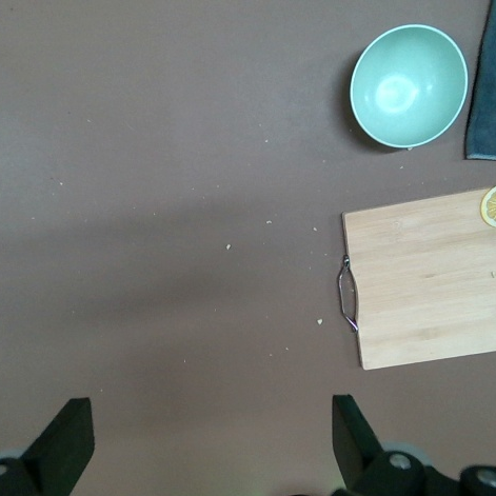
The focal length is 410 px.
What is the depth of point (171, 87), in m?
0.526
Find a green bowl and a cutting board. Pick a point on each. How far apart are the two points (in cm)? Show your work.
Green bowl: at (410, 76), depth ≈ 49.9 cm
Cutting board: at (442, 278), depth ≈ 56.1 cm
Difference across the image ≈ 26.3 cm
Depth difference = 56.1 - 49.9 = 6.2 cm
Distance = √(difference across the image² + depth difference²) = √(26.3² + 6.2²) = 27.0 cm
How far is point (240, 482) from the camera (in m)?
0.670
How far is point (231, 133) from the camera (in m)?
0.536
